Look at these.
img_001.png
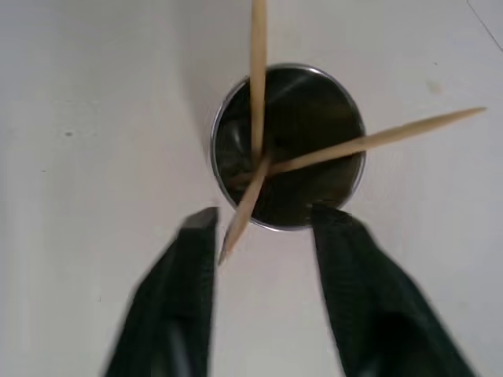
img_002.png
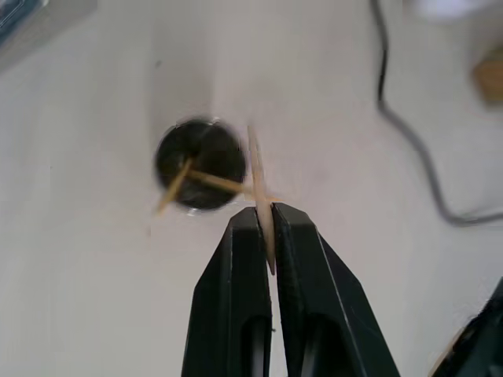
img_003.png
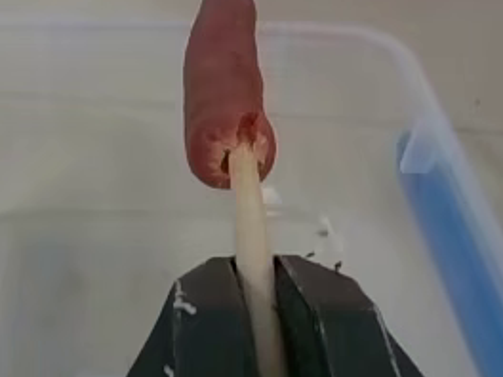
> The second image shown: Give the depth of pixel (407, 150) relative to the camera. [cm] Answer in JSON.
{"value_cm": 35.3}
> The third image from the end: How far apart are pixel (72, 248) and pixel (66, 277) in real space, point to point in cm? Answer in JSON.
{"value_cm": 1.8}
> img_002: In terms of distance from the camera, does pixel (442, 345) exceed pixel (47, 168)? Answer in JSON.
{"value": true}
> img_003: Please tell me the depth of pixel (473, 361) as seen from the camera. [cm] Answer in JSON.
{"value_cm": 20.8}
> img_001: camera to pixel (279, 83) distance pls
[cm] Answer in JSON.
{"value_cm": 13.7}
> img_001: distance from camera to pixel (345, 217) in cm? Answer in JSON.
{"value_cm": 8.4}
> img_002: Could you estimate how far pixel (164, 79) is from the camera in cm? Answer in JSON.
{"value_cm": 28.1}
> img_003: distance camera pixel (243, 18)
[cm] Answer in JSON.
{"value_cm": 15.8}
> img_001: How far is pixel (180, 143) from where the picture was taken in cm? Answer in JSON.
{"value_cm": 19.9}
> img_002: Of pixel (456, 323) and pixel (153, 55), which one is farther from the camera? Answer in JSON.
{"value": "pixel (456, 323)"}
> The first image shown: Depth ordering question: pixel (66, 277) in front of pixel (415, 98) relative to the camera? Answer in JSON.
{"value": true}
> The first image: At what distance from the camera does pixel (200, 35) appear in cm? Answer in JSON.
{"value_cm": 19.8}
